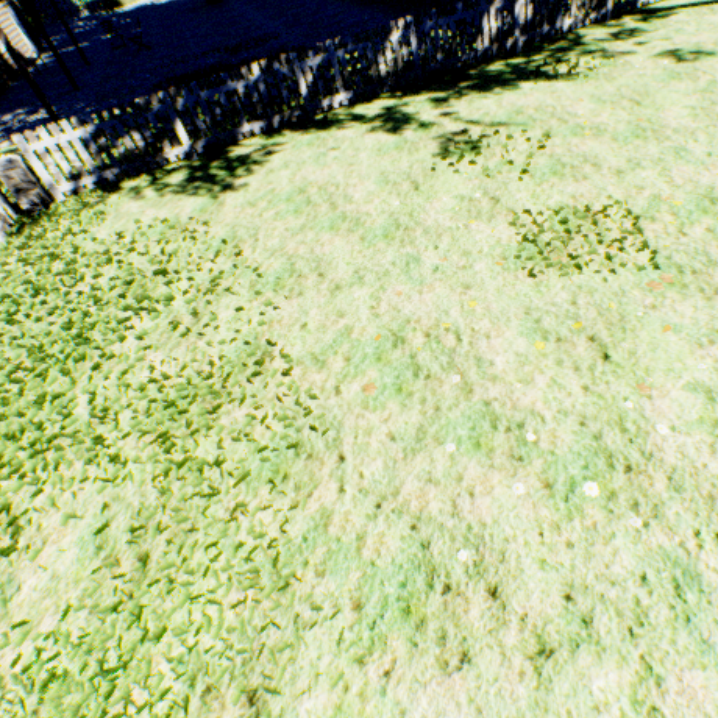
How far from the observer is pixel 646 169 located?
591 centimetres

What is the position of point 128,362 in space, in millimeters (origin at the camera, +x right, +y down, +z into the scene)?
(-2465, 0, 5776)

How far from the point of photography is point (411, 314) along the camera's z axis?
5.14m

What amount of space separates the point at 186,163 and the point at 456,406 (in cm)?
830

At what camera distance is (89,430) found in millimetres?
5090

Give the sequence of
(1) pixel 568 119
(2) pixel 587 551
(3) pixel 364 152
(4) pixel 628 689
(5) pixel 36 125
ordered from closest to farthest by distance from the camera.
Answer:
1. (4) pixel 628 689
2. (2) pixel 587 551
3. (1) pixel 568 119
4. (3) pixel 364 152
5. (5) pixel 36 125

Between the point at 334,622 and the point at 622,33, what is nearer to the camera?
the point at 334,622

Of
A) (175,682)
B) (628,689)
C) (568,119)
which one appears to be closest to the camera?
(628,689)

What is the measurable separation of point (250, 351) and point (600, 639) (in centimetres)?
384

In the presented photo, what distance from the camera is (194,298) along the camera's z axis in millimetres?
6365

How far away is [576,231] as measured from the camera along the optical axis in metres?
5.33

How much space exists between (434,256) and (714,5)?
35.0 ft

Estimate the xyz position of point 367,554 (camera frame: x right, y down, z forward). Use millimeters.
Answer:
(80, 1306, 3566)

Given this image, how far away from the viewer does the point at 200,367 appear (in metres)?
5.41

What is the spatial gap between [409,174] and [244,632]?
6199mm

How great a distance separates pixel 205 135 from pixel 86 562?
27.0 ft

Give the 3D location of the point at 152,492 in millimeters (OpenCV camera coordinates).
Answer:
(-1661, 1057, 4447)

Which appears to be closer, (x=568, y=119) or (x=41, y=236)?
(x=568, y=119)

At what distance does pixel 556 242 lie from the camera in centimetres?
535

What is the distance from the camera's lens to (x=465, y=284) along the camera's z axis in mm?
5240

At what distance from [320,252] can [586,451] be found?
162 inches

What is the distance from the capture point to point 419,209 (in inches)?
259

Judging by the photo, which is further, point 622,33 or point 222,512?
point 622,33
